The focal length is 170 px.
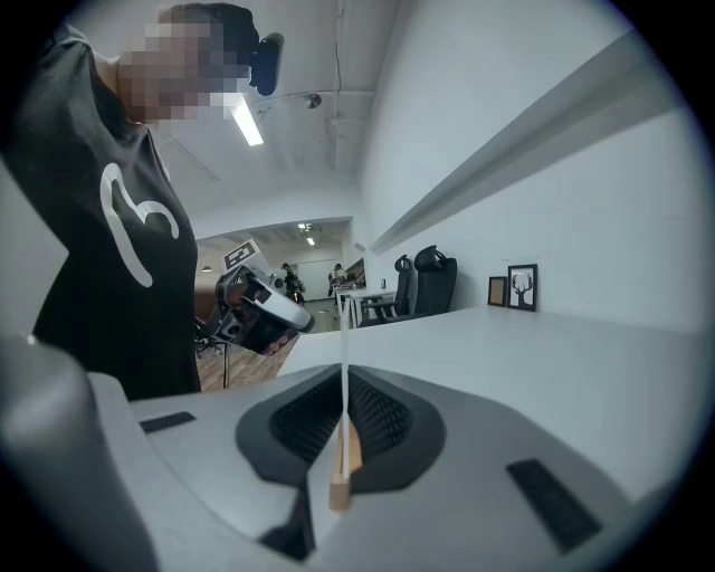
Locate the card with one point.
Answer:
(344, 340)

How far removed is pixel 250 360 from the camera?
1979 mm

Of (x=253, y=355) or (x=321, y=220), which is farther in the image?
(x=321, y=220)

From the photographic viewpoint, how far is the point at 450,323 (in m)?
0.612

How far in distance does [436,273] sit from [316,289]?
3.638 metres

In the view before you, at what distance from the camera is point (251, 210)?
2556mm

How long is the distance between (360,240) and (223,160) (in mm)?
2732

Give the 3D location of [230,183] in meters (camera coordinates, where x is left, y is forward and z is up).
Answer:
(2.292, 2.469, 1.876)

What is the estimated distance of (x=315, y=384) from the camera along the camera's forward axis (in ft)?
0.274

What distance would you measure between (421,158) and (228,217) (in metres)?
3.127

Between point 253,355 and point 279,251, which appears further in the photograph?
point 279,251

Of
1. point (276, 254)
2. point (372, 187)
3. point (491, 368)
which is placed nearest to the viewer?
point (491, 368)

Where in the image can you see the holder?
[341, 486]

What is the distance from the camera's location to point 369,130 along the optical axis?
1742 mm

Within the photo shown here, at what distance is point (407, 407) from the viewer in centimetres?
6.1

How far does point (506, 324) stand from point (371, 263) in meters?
2.464

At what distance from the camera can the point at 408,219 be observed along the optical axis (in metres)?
1.454

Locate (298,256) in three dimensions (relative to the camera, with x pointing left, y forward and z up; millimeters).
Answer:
(1447, 4319, 735)

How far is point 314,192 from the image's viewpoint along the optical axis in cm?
270.0
